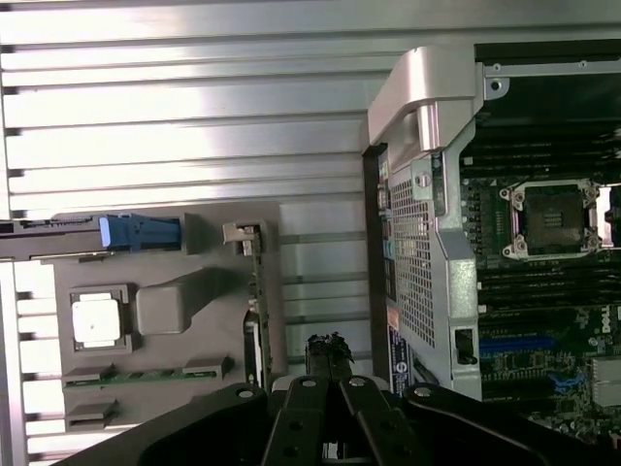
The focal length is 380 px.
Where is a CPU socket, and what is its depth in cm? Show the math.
Position in the image: (553, 213)
Edge pixels: (510, 221), (597, 218)
Size in the image = sqrt((597 - 510)^2 + (221 - 218)^2) = 87 px
Actual size: about 8.3 cm
Depth = focal length * actual size / size in the image = 380 * 8.3 / 87 = 36.3 cm
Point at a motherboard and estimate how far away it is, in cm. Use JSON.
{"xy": [541, 188], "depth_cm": 36.2}
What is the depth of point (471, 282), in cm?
21.1
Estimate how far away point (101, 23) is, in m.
0.371
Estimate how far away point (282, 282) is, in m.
0.376
